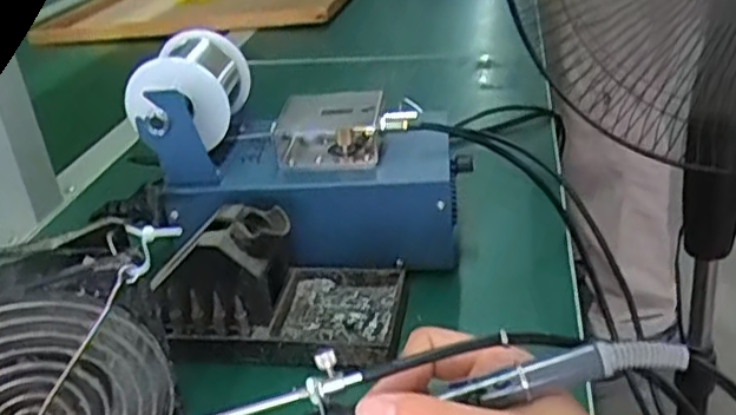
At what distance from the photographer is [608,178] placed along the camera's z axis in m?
1.339

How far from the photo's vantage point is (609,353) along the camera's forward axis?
277 mm

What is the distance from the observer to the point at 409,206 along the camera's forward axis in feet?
1.493

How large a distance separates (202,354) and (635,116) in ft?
1.328

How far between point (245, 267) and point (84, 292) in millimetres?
120

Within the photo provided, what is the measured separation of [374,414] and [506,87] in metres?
0.606

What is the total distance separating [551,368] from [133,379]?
17.0 centimetres

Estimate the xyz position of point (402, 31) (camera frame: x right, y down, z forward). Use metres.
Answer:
(0.063, -0.320, 1.368)

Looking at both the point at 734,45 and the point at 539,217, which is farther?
the point at 734,45

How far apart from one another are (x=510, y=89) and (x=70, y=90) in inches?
24.06

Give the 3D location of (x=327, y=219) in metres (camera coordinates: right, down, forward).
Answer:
(-0.025, 0.008, 0.466)

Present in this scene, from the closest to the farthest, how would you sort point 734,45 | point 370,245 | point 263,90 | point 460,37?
point 370,245 → point 734,45 → point 263,90 → point 460,37

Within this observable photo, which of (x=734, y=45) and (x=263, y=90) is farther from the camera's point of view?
(x=263, y=90)

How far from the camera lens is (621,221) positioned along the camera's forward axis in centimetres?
136.6

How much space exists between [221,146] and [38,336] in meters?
0.232

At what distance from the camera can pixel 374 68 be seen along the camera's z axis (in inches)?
34.88

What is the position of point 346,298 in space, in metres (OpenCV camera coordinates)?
(-0.013, 0.056, 0.461)

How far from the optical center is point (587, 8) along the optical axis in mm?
661

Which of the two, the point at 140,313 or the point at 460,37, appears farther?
the point at 460,37

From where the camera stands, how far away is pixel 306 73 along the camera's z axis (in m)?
0.938

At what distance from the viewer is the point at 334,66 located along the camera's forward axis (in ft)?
2.987

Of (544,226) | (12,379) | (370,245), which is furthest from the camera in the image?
(544,226)

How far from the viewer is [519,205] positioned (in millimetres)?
522
